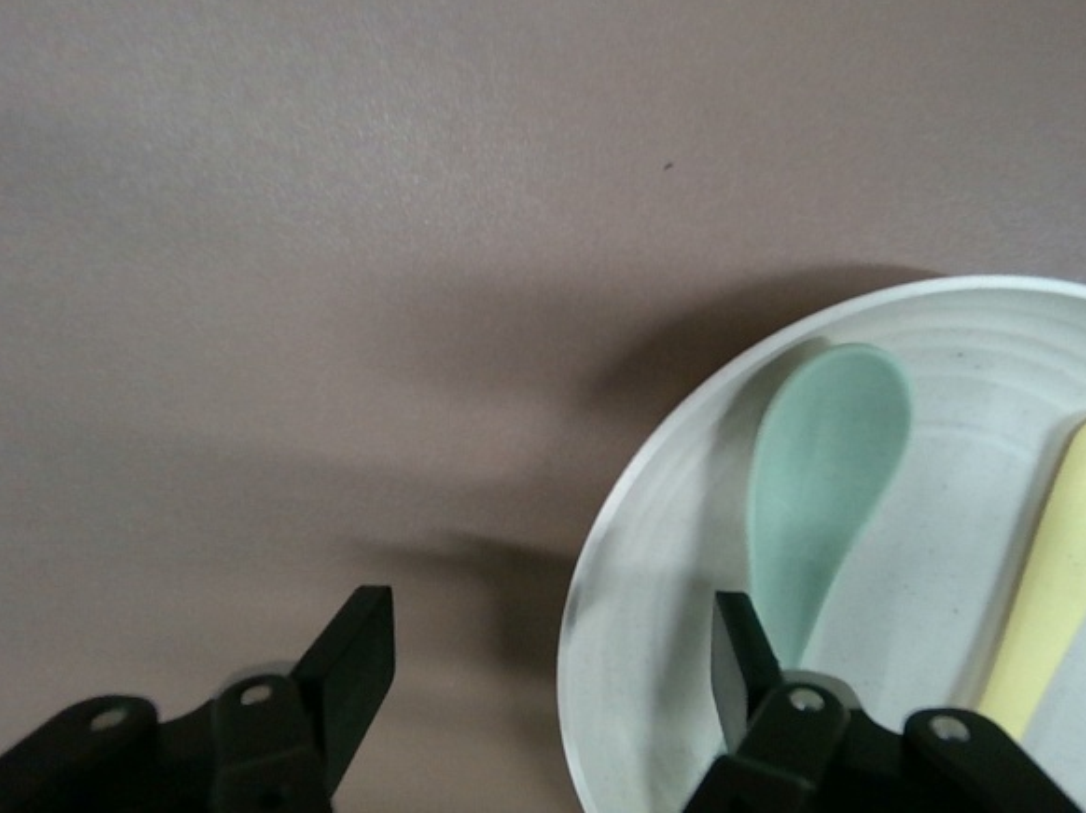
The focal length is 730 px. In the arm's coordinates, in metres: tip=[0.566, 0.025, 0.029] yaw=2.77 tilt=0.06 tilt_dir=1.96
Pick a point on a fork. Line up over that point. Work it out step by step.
Fork: pixel (1079, 552)
Where the gripper would land: (554, 585)
Error right in the picture ≈ 0.140 m
Error up in the picture ≈ 0.008 m
Picture right, in the arm's axes = (cos(yaw), sin(yaw)) = (cos(2.77), sin(2.77)) = (-0.932, 0.363)
Picture up, in the arm's axes = (-sin(yaw), cos(yaw)) = (-0.363, -0.932)
Move = error right · picture right + error up · picture up = 0.140 · (-0.932, 0.363) + 0.008 · (-0.363, -0.932) = (-0.133, 0.043) m
Goal = tip + move = (0.566, 0.025) + (-0.133, 0.043) = (0.433, 0.068) m
Distance to move = √((-0.133)² + 0.043²) = 0.140 m
Lined up already (within 0.02 m)? 0.140 ≥ 0.02, so no
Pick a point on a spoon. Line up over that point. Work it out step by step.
Spoon: pixel (825, 478)
Where the gripper would land: (554, 585)
Error right in the picture ≈ 0.071 m
Error up in the picture ≈ 0.031 m
Picture right, in the arm's axes = (cos(yaw), sin(yaw)) = (cos(2.77), sin(2.77)) = (-0.932, 0.363)
Picture up, in the arm's axes = (-sin(yaw), cos(yaw)) = (-0.363, -0.932)
Move = error right · picture right + error up · picture up = 0.071 · (-0.932, 0.363) + 0.031 · (-0.363, -0.932) = (-0.077, -0.003) m
Goal = tip + move = (0.566, 0.025) + (-0.077, -0.003) = (0.489, 0.022) m
Distance to move = √((-0.077)² + (-0.003)²) = 0.077 m
Lined up already (within 0.02 m)? 0.077 ≥ 0.02, so no
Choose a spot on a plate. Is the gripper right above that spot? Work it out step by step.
Plate: pixel (639, 534)
Where the gripper would land: (554, 585)
Error right in the picture ≈ 0.023 m
Error up in the picture ≈ 0.015 m
Picture right, in the arm's axes = (cos(yaw), sin(yaw)) = (cos(2.77), sin(2.77)) = (-0.932, 0.363)
Picture up, in the arm's axes = (-sin(yaw), cos(yaw)) = (-0.363, -0.932)
Move = error right · picture right + error up · picture up = 0.023 · (-0.932, 0.363) + 0.015 · (-0.363, -0.932) = (-0.027, -0.006) m
Goal = tip + move = (0.566, 0.025) + (-0.027, -0.006) = (0.539, 0.019) m
Distance to move = √((-0.027)² + (-0.006)²) = 0.028 m
Lined up (within 0.02 m)? 0.028 ≥ 0.02, so no
